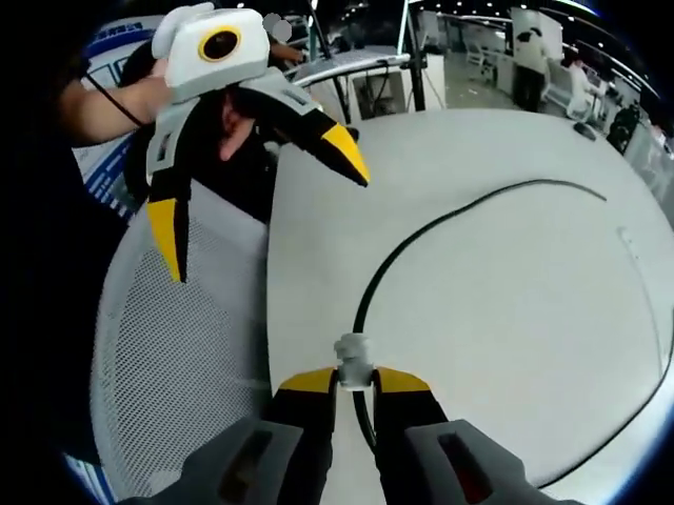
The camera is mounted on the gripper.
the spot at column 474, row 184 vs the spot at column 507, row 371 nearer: spot at column 507, row 371
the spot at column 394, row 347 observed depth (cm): 18.8
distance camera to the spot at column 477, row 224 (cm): 23.4
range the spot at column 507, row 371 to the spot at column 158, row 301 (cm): 34.9
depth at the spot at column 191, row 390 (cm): 15.6
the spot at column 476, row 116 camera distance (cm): 38.7
